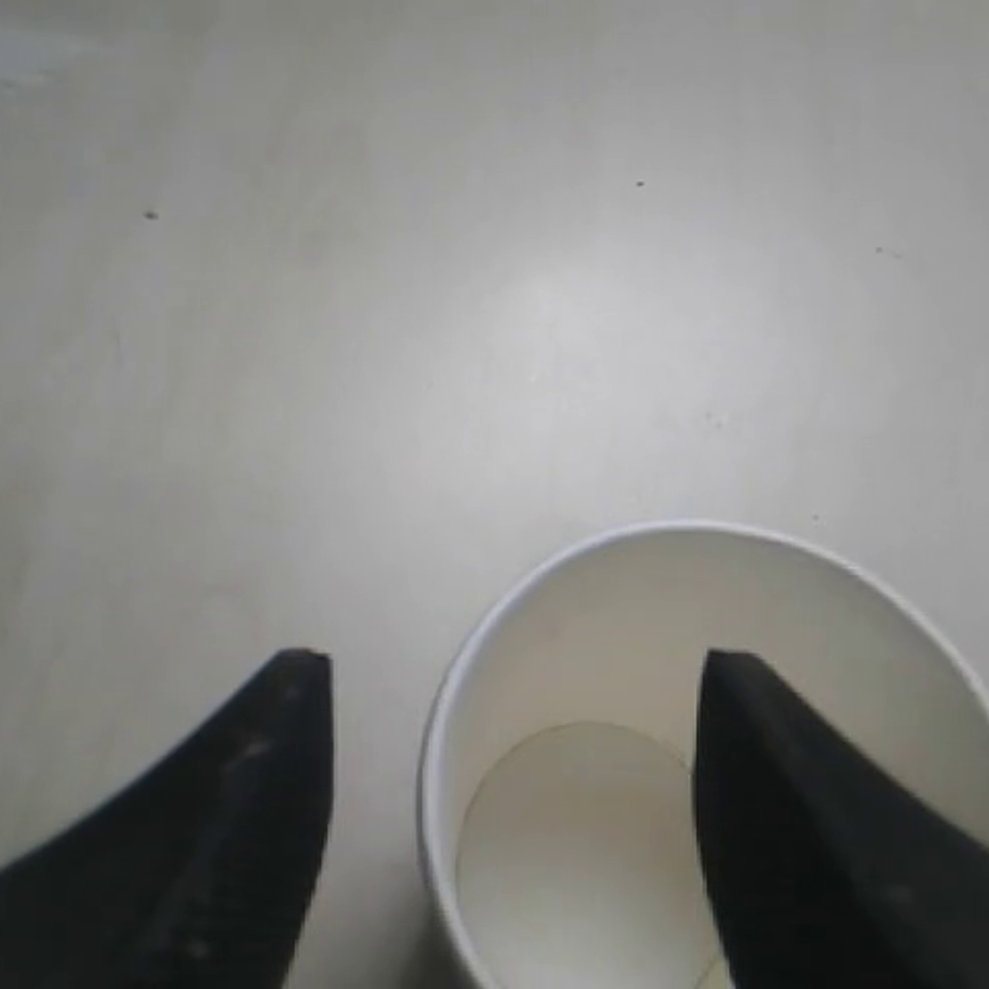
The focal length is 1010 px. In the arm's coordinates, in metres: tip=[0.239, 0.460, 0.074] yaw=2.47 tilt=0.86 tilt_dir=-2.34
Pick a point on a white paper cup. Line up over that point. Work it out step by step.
White paper cup: pixel (592, 825)
Spot straight below the gripper: (461, 827)
Offset right in the image ≈ 0.025 m
Offset up in the image ≈ 0.001 m
Image right, in the arm's axes = (cos(yaw), sin(yaw)) = (cos(2.47), sin(2.47)) = (-0.783, 0.622)
Image up, in the arm's axes = (-sin(yaw), cos(yaw)) = (-0.622, -0.783)
Move = offset right × image right + offset up × image up = 0.025 × (-0.783, 0.622) + 0.001 × (-0.622, -0.783) = (-0.020, 0.015) m
New position = tip + move = (0.239, 0.460) + (-0.020, 0.015) = (0.219, 0.475) m
Length of the move = √((-0.020)² + 0.015²) = 0.025 m
Lined up already (within 0.02 m)? 0.025 ≥ 0.02, so no
